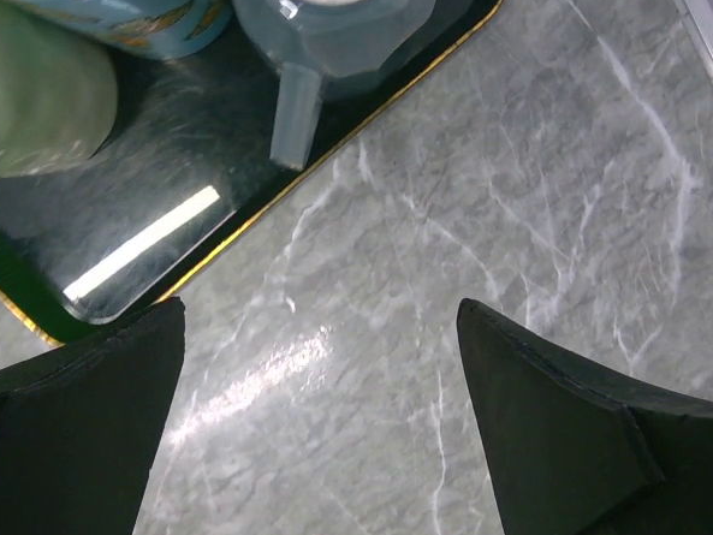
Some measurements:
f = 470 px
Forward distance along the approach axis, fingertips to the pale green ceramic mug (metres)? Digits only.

0.083

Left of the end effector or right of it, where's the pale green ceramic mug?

left

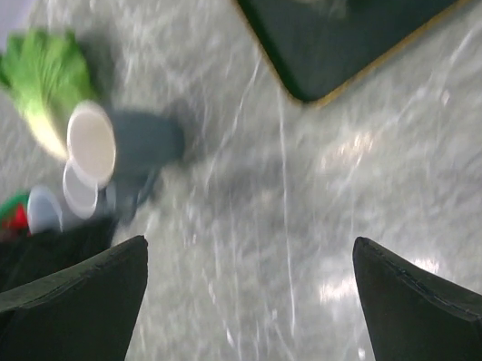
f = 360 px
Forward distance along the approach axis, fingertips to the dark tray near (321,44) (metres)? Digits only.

0.246

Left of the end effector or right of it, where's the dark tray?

right

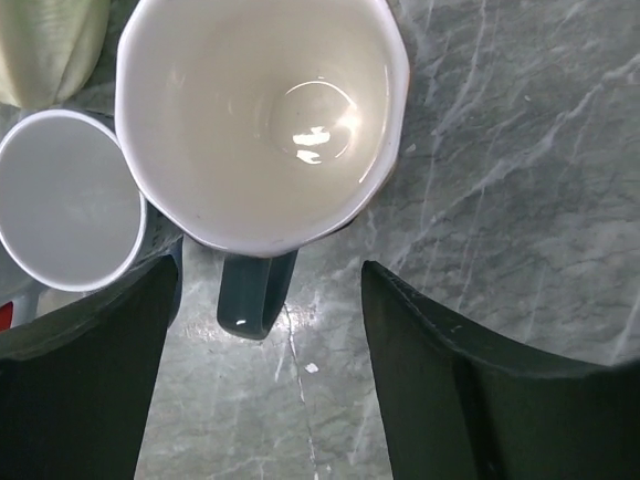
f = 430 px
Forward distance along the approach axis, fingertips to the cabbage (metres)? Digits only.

0.096

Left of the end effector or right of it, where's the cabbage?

left

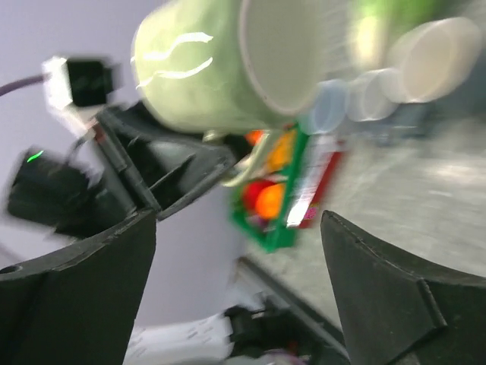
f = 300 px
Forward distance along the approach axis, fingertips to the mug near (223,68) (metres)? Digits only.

0.050

